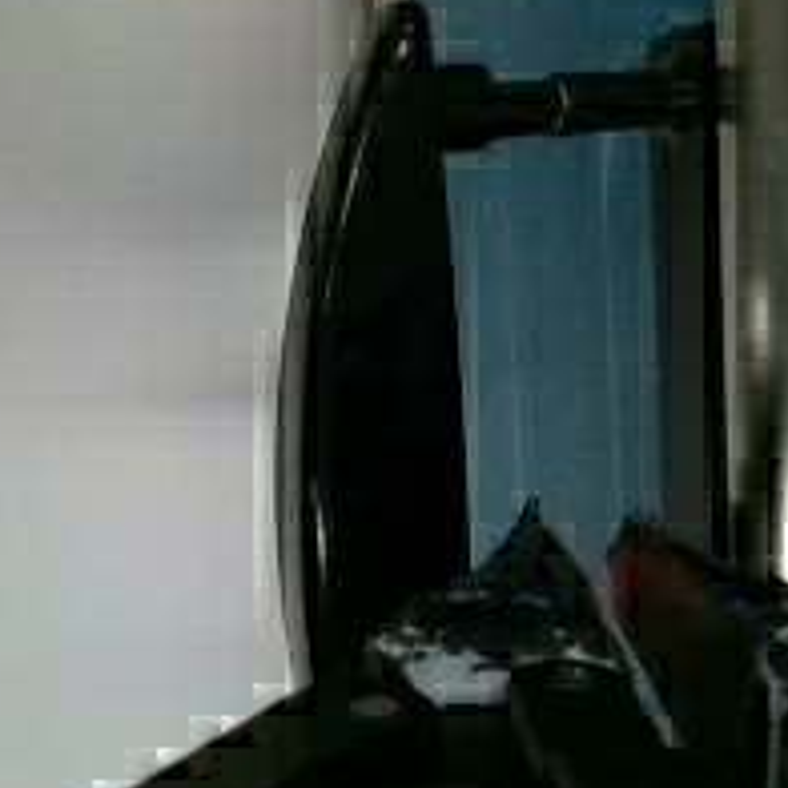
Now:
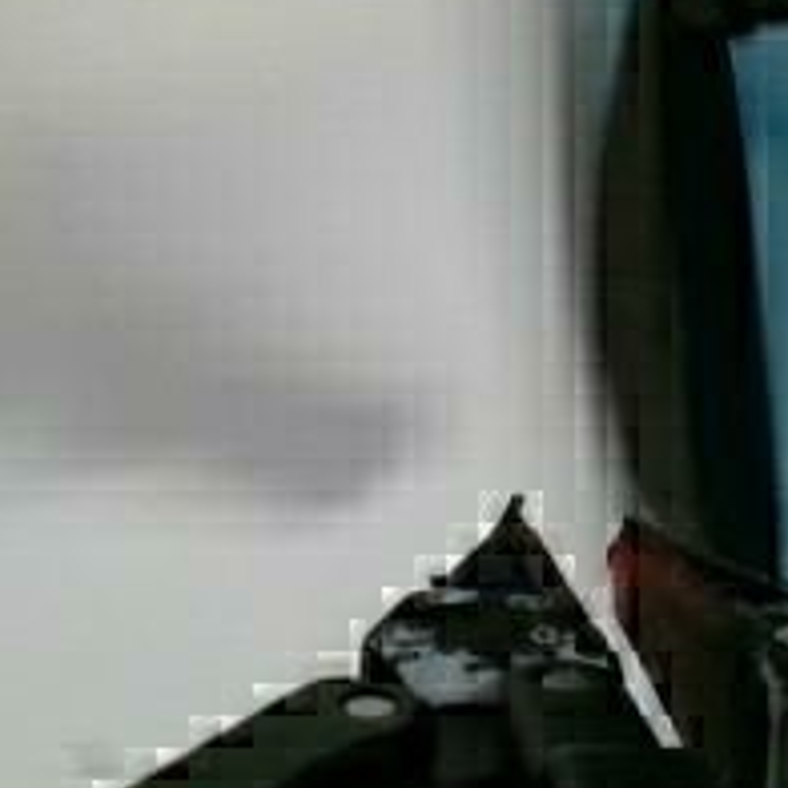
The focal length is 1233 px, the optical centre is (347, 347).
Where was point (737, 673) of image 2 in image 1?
on the gripper
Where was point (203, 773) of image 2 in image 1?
on the gripper
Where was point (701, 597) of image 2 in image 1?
on the gripper
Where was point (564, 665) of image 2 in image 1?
on the gripper
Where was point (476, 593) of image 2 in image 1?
on the gripper
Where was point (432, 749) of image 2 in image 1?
on the gripper
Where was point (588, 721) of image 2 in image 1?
on the gripper
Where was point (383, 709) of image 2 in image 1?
on the gripper
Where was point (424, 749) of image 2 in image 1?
on the gripper
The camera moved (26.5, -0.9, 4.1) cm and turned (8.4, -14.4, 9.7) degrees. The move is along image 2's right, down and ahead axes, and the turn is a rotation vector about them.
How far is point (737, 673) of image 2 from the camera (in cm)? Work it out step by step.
In image 1: it moves with the camera, so can't triangulate
Depth by eye ≈ 13.6 cm
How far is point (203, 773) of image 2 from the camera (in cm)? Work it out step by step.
In image 1: it moves with the camera, so can't triangulate
Depth by eye ≈ 9.5 cm
